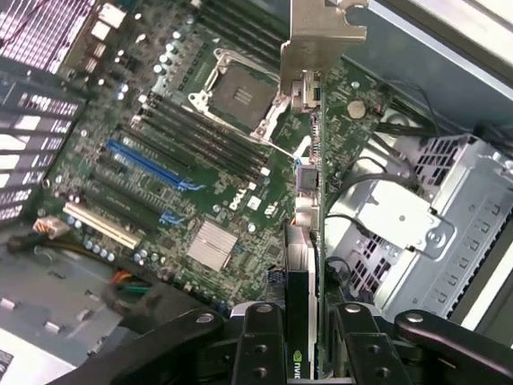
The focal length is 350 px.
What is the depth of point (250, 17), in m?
0.378
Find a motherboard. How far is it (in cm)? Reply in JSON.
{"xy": [170, 179], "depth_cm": 37.8}
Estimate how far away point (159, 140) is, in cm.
38.5
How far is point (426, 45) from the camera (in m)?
0.242
